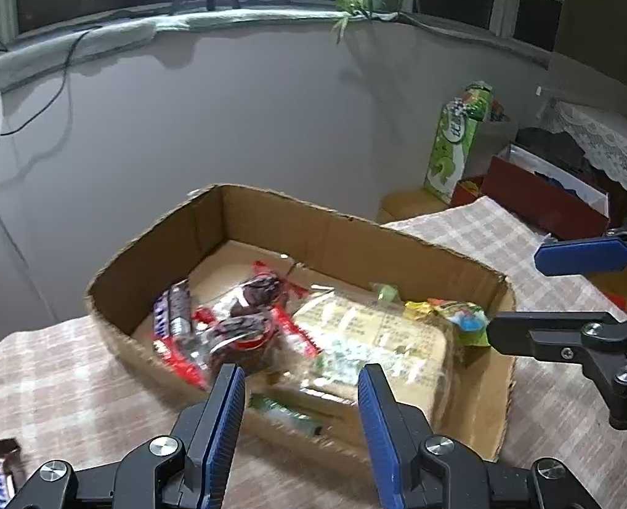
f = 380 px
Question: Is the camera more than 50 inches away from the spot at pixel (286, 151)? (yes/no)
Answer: No.

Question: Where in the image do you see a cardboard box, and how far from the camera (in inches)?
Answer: (321, 231), 12 inches

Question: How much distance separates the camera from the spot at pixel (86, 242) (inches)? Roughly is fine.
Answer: The spot at pixel (86, 242) sits about 24 inches away.

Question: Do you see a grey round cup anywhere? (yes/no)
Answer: No.

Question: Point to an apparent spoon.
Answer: This photo doesn't show any apparent spoon.

